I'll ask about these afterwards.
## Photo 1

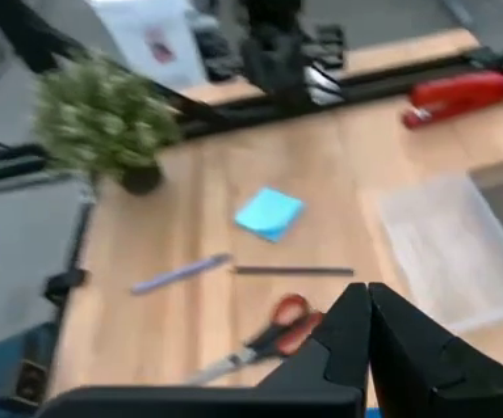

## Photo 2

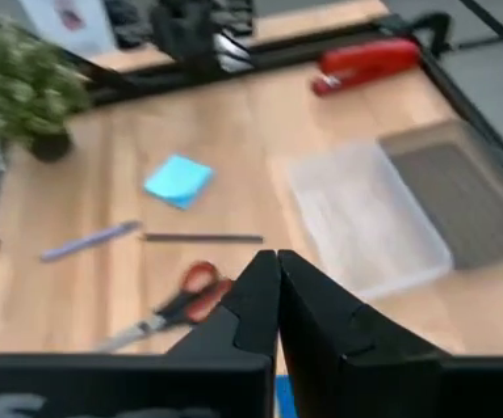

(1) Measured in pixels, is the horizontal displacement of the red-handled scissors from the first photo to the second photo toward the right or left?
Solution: left
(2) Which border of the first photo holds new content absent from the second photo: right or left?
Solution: left
